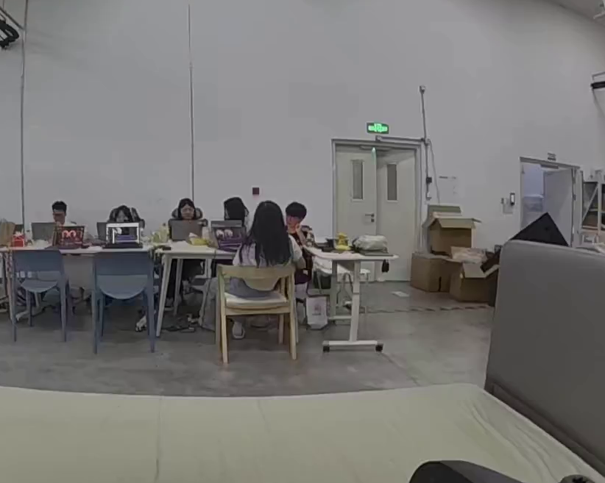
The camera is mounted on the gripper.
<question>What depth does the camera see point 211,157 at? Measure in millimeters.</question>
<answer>Point 211,157 sits about 5859 millimeters away.</answer>
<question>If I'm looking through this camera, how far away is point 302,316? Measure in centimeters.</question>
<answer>About 419.6 centimeters from the camera.</answer>
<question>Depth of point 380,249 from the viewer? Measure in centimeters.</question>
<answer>Point 380,249 sits about 342.5 centimeters away.</answer>
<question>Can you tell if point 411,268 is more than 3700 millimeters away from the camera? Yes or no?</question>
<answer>yes</answer>
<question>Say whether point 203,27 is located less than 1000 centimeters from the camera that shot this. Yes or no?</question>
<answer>yes</answer>
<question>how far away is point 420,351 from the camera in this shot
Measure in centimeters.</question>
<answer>Around 339.1 centimeters.</answer>
